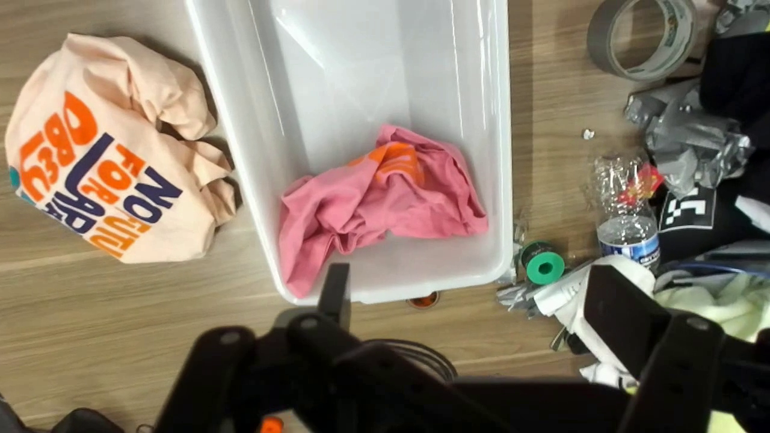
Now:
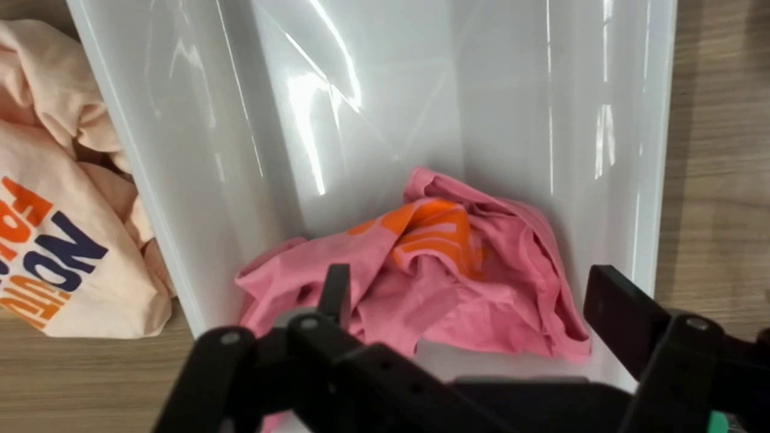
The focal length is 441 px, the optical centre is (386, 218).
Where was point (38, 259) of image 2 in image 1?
[135, 200]
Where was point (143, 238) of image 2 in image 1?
[202, 183]
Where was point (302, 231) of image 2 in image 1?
[307, 171]
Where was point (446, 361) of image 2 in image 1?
[405, 248]
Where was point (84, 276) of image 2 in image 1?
[164, 211]
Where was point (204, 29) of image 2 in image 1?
[248, 43]
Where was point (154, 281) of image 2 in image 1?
[209, 212]
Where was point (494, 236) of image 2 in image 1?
[431, 163]
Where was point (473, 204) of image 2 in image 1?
[418, 145]
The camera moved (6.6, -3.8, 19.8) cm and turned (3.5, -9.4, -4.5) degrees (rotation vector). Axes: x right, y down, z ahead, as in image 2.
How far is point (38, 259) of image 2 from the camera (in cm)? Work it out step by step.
In image 1: (135, 200)
Lens distortion: small
With the camera's turn undone = (135, 200) rotated by (-3.5, 9.4, 4.5) degrees = (225, 212)
Shift in x = 225 - 38 = 187 px
Pixels from centre = 225 - 386 = -161 px
Depth = (focal length * move right - pixels from centre * move ahead) / shift = (441 * 6.6 - (-161) * 19.8) / 187 = (2910.6 - (-3187.8)) / 187 = 6098.4 / 187 = 32.6 cm
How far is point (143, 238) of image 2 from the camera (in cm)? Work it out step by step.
In image 1: (202, 183)
Lens distortion: small
With the camera's turn undone = (202, 183) rotated by (-3.5, 9.4, 4.5) degrees = (285, 200)
Shift in x = 285 - 143 = 142 px
Pixels from centre = 285 - 386 = -101 px
Depth = (focal length * move right - pixels from centre * move ahead) / shift = (441 * 6.6 - (-101) * 19.8) / 142 = (2910.6 - (-1999.8)) / 142 = 4910.4 / 142 = 34.6 cm
